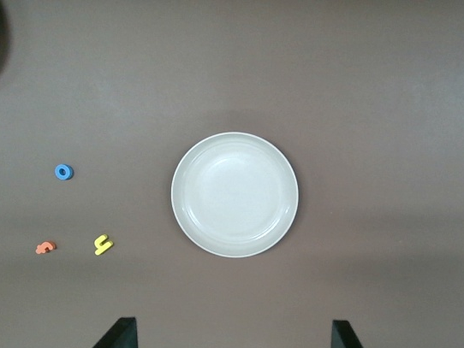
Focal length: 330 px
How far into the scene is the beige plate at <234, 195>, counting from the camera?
That's 537 millimetres.
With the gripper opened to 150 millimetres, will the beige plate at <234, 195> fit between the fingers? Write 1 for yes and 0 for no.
0
